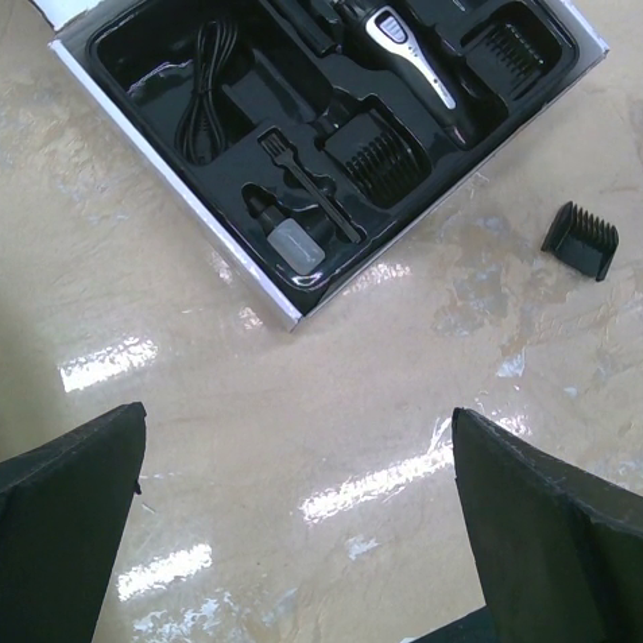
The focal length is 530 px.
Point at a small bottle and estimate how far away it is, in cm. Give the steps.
Position in the image: (291, 241)
Opposite edges: (249, 196), (315, 267)
Size in pixels = sqrt((315 - 249)**2 + (267 - 196)**2) = 97 px
Real size ~ 5.6 cm
Depth = focal length * real size / size in pixels = 530 * 5.6 / 97 = 30.6 cm
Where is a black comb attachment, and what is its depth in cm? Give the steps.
Position in the image: (581, 239)
Opposite edges: (553, 224), (613, 258)
Size in pixels = sqrt((613 - 553)**2 + (258 - 224)**2) = 69 px
Real size ~ 4.9 cm
Depth = focal length * real size / size in pixels = 530 * 4.9 / 69 = 37.6 cm
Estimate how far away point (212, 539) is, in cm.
32.7
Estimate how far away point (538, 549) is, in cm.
8.8
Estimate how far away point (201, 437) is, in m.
0.333
